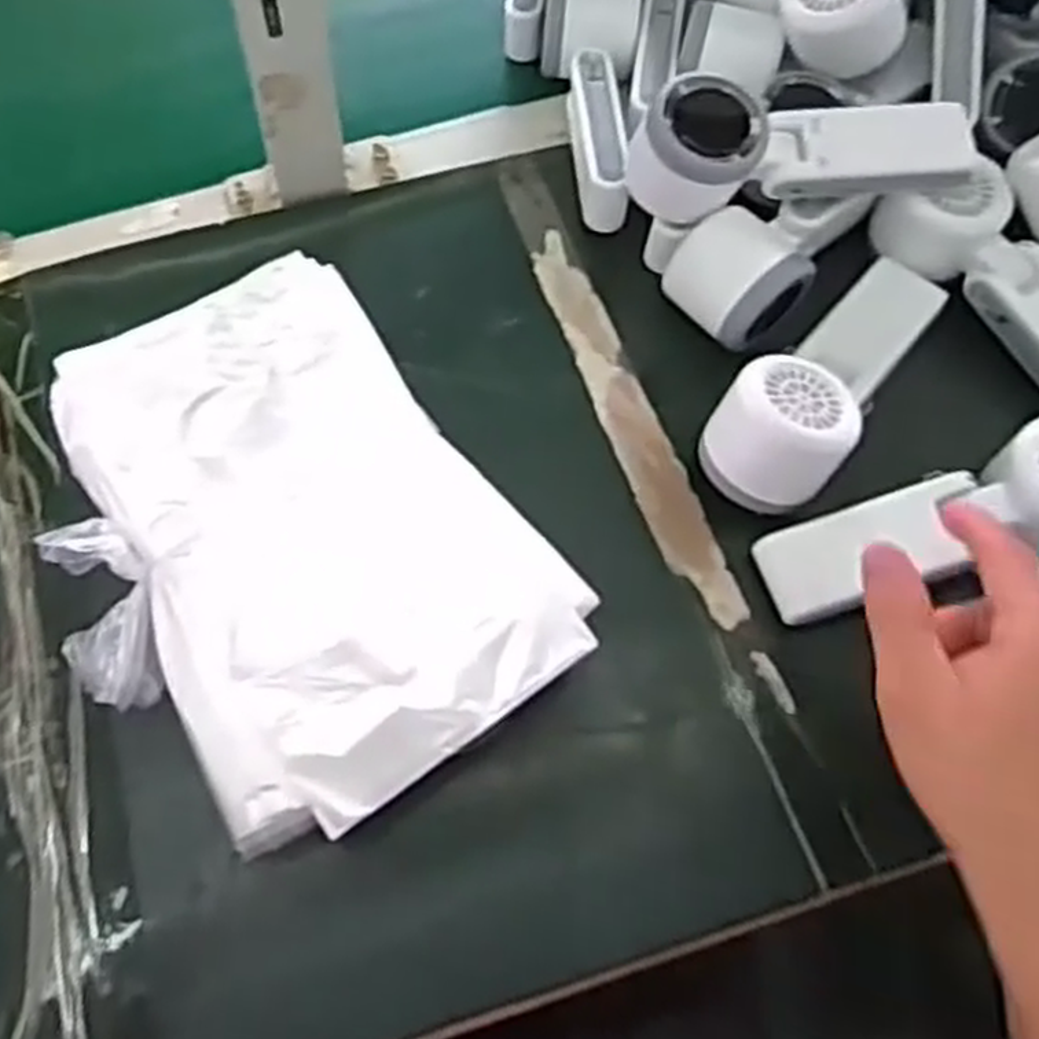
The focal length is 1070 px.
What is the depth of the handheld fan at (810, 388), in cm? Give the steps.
Endpoints: (895, 261), (734, 503)
Actual size ~ 14.1 cm
Size in pixels = sqrt((895 - 734)**2 + (503 - 261)**2) = 291 px
Distance from the camera = focal length * actual size / size in pixels = 1070 * 14.1 / 291 = 51.8 cm
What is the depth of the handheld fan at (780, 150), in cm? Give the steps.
Endpoints: (625, 163), (964, 109)
Actual size ~ 17.0 cm
Size in pixels = sqrt((964 - 625)**2 + (163 - 109)**2) = 343 px
Distance from the camera = focal length * actual size / size in pixels = 1070 * 17.0 / 343 = 53.0 cm
